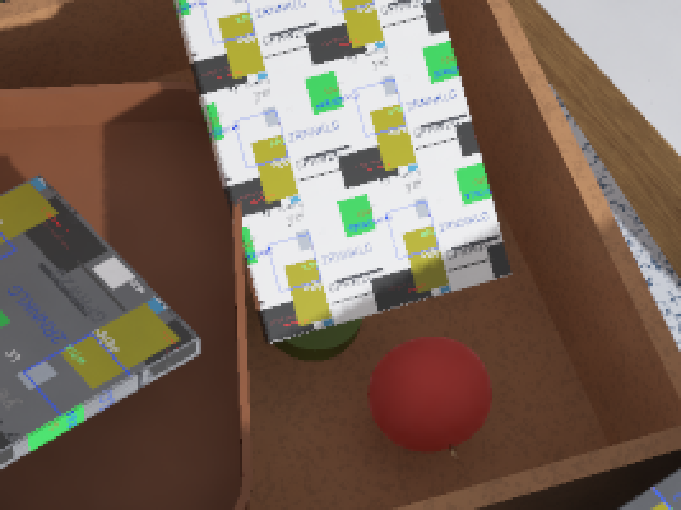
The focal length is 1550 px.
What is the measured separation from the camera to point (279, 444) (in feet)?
3.272

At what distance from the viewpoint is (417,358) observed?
958 mm

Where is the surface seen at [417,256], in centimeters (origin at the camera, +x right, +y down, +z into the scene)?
(4.5, 0.1, 95.4)

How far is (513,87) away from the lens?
40.14 inches

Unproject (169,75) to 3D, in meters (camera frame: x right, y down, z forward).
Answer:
(-0.120, -0.129, 1.110)

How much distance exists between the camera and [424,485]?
39.29 inches

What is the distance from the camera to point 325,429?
100.6cm

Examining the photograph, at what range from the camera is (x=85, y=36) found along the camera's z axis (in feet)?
3.378

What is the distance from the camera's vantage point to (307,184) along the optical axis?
0.935 m

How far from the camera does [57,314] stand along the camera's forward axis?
0.881m

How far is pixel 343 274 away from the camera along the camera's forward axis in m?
0.939
